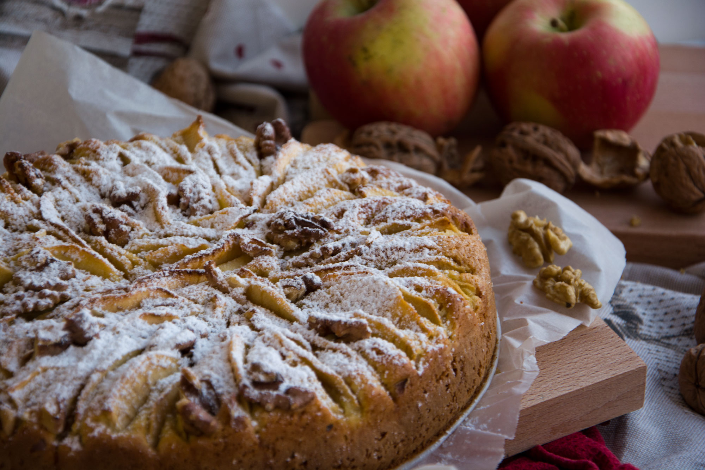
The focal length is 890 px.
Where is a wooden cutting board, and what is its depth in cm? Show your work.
Pixel: (563, 369)
Opposite edges: (306, 126), (614, 417)
Size in the image = √((614 − 306)² + (417 − 126)²) = 424 px
Real size ≈ 15.8 cm
Depth = focal length × real size ÷ size in the image = 890 × 15.8 ÷ 424 = 33.2 cm
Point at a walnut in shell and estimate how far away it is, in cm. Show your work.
Pixel: (535, 155)
Opposite edges: (496, 145), (577, 166)
Size in the image = √((577 − 496)² + (166 − 145)²) = 84 px
Real size ≈ 4.0 cm
Depth = focal length × real size ÷ size in the image = 890 × 4.0 ÷ 84 = 42.4 cm
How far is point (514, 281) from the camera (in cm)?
36.7
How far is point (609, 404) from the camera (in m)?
0.336
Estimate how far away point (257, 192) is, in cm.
34.8
